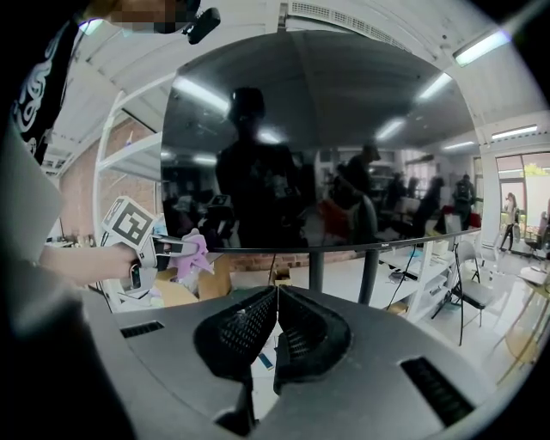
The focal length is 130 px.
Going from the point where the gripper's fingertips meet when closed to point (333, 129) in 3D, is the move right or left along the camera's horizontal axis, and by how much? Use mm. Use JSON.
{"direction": "right", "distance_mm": 124}

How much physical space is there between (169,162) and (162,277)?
1.836 ft

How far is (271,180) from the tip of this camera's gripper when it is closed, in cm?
21.8

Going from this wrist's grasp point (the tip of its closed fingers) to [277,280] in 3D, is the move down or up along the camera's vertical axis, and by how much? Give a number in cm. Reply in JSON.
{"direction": "down", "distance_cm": 23.9}

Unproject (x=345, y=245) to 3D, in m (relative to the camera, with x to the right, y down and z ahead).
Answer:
(0.155, 0.055, 0.276)

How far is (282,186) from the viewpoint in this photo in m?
0.272

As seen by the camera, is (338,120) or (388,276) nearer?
(338,120)

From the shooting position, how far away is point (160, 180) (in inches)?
12.02

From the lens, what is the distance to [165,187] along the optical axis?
308mm

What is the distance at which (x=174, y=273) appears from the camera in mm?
573

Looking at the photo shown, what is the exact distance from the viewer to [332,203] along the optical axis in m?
0.264

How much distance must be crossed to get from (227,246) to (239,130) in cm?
28.4

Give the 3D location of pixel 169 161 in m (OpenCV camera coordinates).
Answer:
(-0.317, -0.174, 0.291)

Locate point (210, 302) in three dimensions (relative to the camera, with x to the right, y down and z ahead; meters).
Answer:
(-0.043, 0.051, 0.068)

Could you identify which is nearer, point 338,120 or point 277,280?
point 338,120

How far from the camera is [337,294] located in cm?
68.9

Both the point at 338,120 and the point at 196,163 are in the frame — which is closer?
the point at 338,120

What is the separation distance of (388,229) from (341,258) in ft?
3.458

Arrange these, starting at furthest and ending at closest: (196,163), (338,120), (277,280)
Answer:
(277,280), (196,163), (338,120)

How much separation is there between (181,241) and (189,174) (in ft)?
0.590

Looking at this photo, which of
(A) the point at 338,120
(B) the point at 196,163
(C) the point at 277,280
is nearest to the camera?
(A) the point at 338,120

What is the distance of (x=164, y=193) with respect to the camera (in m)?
0.311

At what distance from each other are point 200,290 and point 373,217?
2.068 feet

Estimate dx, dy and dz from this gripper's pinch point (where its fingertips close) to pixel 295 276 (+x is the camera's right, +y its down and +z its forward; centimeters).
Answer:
(14.1, 38.7, 88.2)

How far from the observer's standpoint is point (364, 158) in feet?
0.769

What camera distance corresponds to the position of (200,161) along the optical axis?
0.282 m

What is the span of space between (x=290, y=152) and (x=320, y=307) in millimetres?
272
